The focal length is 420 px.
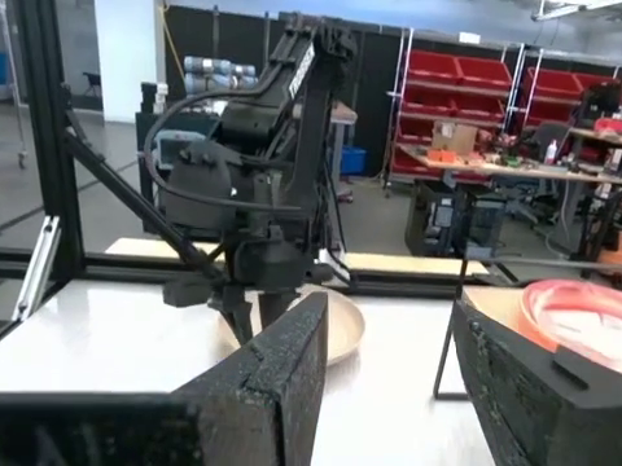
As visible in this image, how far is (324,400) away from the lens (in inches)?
18.00

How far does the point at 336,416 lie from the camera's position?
437 mm

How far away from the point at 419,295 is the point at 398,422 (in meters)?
0.28

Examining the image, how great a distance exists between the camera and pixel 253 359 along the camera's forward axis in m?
0.07

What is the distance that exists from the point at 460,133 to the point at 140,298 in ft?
9.30

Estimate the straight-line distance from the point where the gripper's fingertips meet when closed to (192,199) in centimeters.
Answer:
28.8

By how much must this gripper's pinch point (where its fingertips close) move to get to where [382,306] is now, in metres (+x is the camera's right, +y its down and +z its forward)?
(0.096, 0.098, 0.554)

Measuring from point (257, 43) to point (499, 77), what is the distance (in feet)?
7.17

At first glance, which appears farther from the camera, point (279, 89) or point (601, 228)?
point (601, 228)

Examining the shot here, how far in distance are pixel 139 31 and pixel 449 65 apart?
289.6 cm

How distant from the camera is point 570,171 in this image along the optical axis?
113.26 inches

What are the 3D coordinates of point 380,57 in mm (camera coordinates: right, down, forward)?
(642, -1610, 3808)

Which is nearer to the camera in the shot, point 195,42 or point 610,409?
point 610,409

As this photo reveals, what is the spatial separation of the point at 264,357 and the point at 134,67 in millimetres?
4655

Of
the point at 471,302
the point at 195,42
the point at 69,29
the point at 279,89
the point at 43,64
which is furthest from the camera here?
the point at 69,29

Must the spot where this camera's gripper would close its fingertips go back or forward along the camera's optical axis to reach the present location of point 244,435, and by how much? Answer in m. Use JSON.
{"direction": "back", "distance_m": 0.058}

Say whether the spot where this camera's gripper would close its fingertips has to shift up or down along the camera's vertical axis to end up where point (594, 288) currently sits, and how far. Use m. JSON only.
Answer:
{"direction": "down", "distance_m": 0.036}

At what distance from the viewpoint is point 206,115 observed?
94.46 inches

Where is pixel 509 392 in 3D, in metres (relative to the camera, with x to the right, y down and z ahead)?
(0.035, 0.029, 0.072)

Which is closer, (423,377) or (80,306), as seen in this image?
(423,377)

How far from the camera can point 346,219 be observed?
3.35 m

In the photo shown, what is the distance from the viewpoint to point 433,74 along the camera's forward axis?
3659 mm

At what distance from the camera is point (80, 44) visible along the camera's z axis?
4.31m

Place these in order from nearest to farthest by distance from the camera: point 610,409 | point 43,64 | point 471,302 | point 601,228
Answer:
1. point 610,409
2. point 471,302
3. point 43,64
4. point 601,228

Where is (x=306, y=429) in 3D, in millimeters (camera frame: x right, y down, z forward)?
(-1, 37, 80)

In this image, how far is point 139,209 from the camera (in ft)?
2.02

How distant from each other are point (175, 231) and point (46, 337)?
0.21 metres
